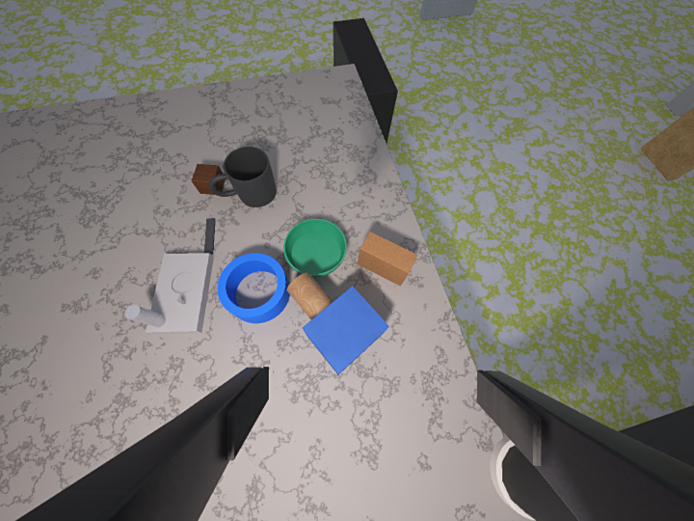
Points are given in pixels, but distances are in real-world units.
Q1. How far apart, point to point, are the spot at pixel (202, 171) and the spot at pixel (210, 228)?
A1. 10.4 centimetres

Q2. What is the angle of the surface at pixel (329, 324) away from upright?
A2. 90°

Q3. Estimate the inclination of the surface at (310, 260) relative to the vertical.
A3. 90°

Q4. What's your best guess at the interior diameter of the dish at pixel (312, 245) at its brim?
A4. 9.9 centimetres

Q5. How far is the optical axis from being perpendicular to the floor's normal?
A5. 67°

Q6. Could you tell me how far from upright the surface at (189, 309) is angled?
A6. 89°

